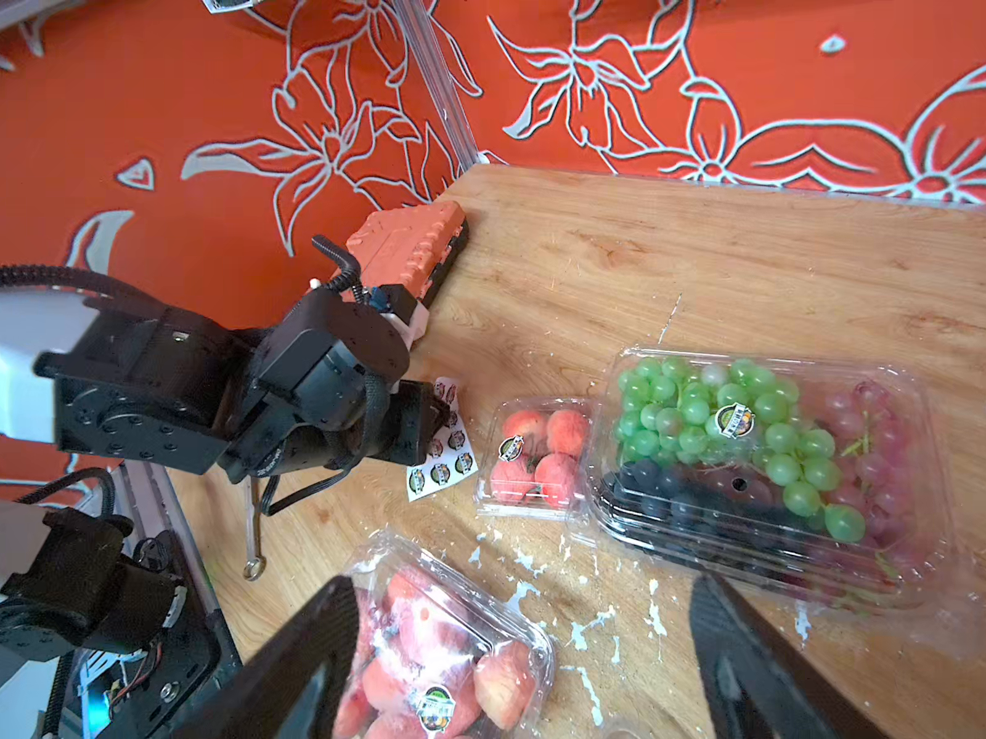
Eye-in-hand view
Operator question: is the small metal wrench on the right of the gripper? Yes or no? no
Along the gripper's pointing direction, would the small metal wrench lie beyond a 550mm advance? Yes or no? no
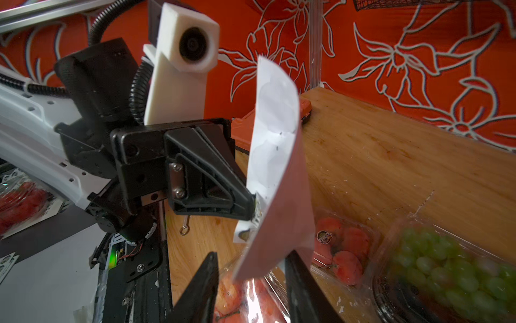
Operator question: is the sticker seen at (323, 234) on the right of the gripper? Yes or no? yes
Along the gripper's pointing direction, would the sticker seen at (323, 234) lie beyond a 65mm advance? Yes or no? yes
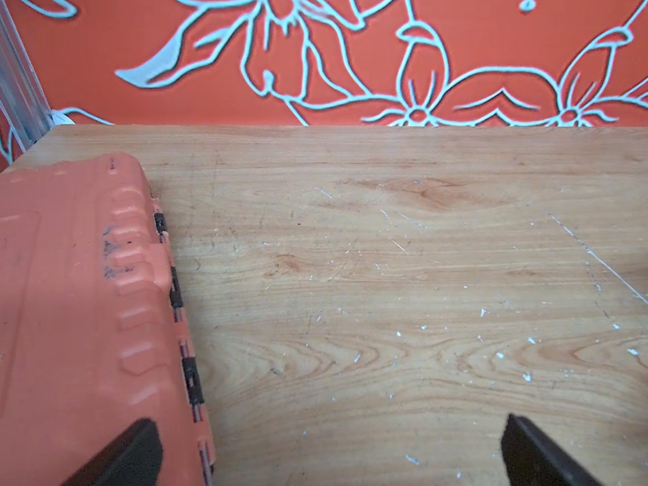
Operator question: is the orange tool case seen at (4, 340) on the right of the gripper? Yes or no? no
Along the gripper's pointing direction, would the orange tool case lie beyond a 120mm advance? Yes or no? no
